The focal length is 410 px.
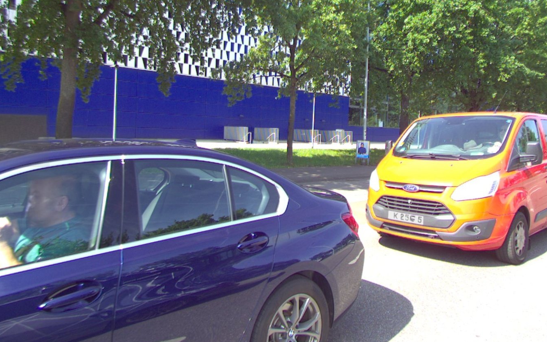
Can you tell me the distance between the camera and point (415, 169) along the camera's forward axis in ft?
17.8

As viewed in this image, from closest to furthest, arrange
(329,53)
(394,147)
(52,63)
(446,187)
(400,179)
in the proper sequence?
(446,187) → (400,179) → (394,147) → (52,63) → (329,53)

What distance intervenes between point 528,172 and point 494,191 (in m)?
0.79

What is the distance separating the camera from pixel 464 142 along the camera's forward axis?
6.83 meters

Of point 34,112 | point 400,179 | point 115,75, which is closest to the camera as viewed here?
point 400,179

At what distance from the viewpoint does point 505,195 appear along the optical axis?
16.3 feet

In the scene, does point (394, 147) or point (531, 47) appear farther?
point (531, 47)

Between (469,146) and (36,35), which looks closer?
(469,146)

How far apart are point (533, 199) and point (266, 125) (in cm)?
3112

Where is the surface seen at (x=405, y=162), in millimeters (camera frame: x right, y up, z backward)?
(1831, 121, -5718)

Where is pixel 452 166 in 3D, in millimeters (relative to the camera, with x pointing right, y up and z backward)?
(2247, 56, -5185)

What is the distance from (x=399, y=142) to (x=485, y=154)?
4.38ft

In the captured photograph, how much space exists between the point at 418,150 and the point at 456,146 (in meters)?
0.57

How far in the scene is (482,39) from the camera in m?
22.3

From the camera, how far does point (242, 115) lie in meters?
33.8

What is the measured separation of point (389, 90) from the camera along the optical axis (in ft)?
76.3

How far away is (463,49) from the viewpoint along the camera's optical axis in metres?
22.1

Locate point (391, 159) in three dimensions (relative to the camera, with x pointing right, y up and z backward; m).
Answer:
(1.71, 0.17, -5.97)

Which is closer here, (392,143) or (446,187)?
(446,187)

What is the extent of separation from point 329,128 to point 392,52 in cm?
1791

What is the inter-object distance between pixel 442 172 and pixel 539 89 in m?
32.3

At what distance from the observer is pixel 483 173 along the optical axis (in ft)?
16.2

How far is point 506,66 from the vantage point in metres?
21.0
